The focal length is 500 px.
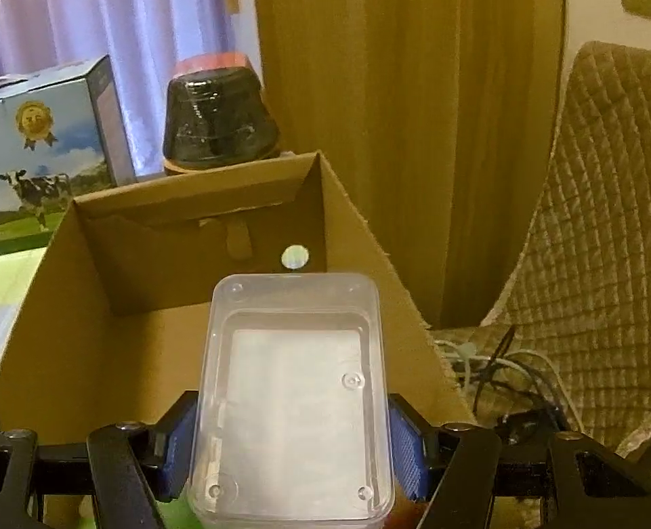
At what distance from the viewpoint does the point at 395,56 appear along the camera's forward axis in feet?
2.300

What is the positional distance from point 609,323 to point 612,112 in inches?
11.38

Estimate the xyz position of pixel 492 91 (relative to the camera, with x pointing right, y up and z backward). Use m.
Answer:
(0.275, 0.282, -0.765)

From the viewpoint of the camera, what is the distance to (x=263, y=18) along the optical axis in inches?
24.93

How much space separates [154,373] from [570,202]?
2.063 feet

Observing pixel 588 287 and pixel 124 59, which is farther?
pixel 124 59

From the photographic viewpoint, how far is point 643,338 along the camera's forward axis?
558 mm

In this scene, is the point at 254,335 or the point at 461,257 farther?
the point at 461,257

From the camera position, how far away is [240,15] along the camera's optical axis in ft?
2.993

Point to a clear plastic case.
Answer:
(292,410)

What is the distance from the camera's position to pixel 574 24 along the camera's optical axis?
0.694m

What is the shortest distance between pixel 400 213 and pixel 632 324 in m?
0.424

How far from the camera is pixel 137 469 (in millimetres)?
76

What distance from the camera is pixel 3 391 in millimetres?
214

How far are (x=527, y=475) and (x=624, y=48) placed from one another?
69.0cm

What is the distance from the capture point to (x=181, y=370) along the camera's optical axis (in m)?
0.392

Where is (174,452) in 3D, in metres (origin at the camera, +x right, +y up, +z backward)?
(-0.031, -0.039, -0.097)

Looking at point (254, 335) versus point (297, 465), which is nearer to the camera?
point (297, 465)
